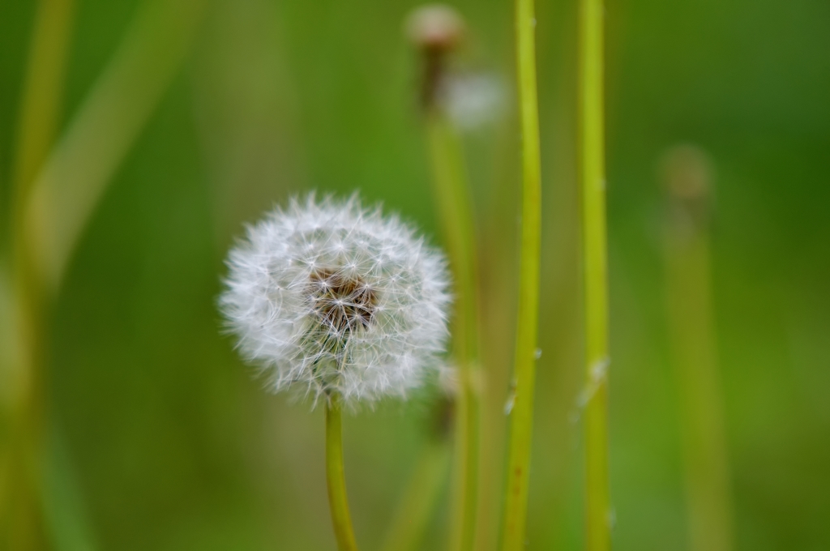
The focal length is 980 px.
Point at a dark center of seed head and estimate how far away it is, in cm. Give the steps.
Location: (341, 301)
Opposite edges: (309, 278), (371, 320)
Apparent span = sqrt((371 - 309)^2 + (320 - 278)^2) = 75 px
Real span: about 1.4 cm
Depth = focal length * real span / apparent span = 980 * 1.4 / 75 = 18.3 cm
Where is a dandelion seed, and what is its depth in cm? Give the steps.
Location: (337, 301)
Opposite edges: (228, 262), (445, 339)
Apparent span = sqrt((445 - 228)^2 + (339 - 262)^2) = 230 px
Real span: about 4.3 cm
Depth = focal length * real span / apparent span = 980 * 4.3 / 230 = 18.3 cm
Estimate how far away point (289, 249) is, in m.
0.187
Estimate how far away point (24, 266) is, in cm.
22.6
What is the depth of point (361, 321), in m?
0.176
